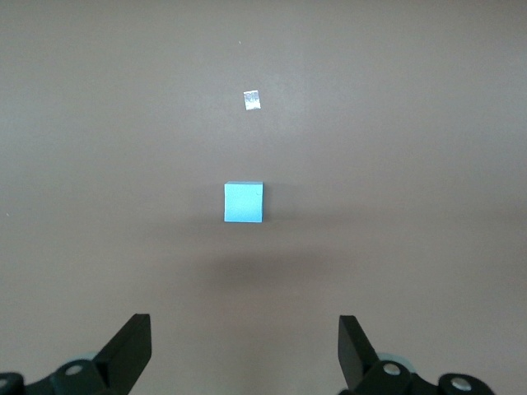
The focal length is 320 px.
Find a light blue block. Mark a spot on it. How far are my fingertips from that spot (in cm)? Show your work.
Where the fingertips would meet: pixel (246, 321), depth ≈ 16.4 cm
Light blue block: pixel (244, 203), depth ≈ 53.9 cm
Forward = object depth - fingertip depth = 53.9 - 16.4 = 37.5 cm
Right of the fingertips ≈ -2.7 cm
Down from the fingertips ≈ -5.8 cm
Total distance = √(forward² + right² + down²) = √(37.5² + (-2.7)² + (-5.8)²) = 38.0 cm
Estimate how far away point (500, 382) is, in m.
0.637
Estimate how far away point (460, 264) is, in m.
0.591
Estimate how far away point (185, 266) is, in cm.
59.2
